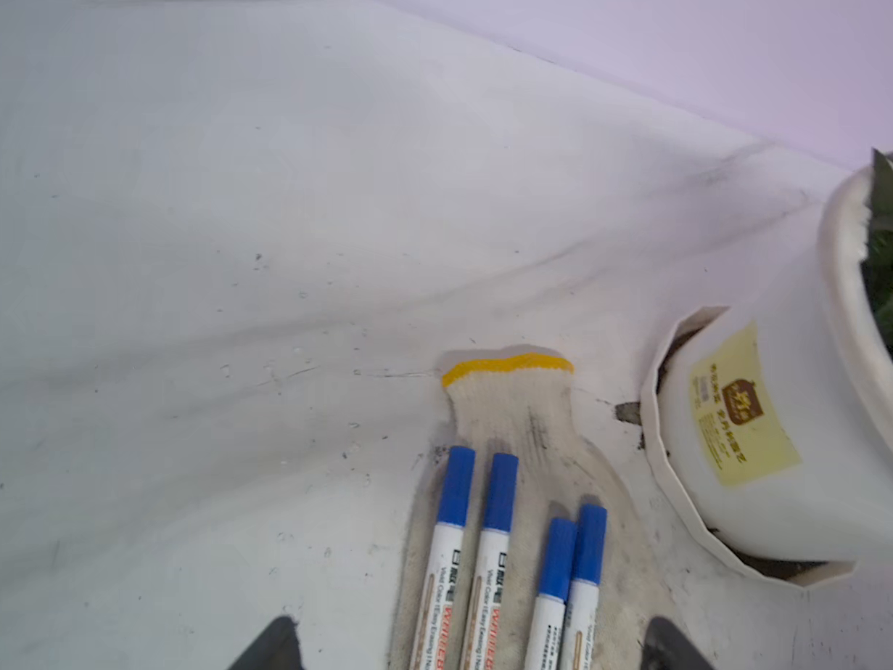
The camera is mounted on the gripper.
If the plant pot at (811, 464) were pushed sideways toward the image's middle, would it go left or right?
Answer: left
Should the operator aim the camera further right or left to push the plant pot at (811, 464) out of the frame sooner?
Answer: left
